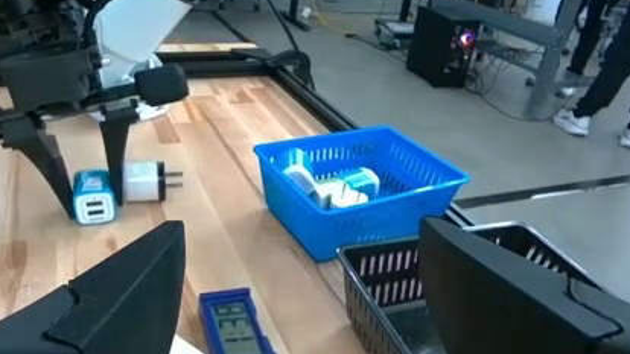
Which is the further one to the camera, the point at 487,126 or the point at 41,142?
the point at 487,126

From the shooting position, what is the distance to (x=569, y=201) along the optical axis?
7.804 ft

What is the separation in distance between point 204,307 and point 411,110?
9.650ft

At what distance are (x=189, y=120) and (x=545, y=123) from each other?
9.988ft

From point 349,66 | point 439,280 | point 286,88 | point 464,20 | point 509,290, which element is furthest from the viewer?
point 349,66

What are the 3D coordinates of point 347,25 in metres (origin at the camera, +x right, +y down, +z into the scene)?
(0.302, -1.455, 4.753)

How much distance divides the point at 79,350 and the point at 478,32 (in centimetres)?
371.0

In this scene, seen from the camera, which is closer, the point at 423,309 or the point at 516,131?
the point at 423,309

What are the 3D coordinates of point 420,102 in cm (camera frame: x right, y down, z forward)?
(67.3, -48.4, 327.4)

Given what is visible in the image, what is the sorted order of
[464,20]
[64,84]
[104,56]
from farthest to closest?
[464,20] → [104,56] → [64,84]

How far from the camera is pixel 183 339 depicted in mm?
310

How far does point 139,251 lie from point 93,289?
0.052 ft

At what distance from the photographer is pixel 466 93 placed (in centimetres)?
358.0

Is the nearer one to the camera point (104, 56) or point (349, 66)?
point (104, 56)

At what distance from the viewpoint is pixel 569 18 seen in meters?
2.971

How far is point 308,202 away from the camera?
14.35 inches

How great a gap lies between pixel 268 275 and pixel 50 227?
18.2 centimetres

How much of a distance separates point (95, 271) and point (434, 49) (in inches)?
145.09

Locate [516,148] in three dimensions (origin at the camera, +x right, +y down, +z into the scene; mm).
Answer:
(1086, -160, 2803)

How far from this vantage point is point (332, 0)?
15.349 feet

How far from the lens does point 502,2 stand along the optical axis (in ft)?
11.932

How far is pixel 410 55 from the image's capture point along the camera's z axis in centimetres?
377.2

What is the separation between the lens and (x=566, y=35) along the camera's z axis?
302.0 cm
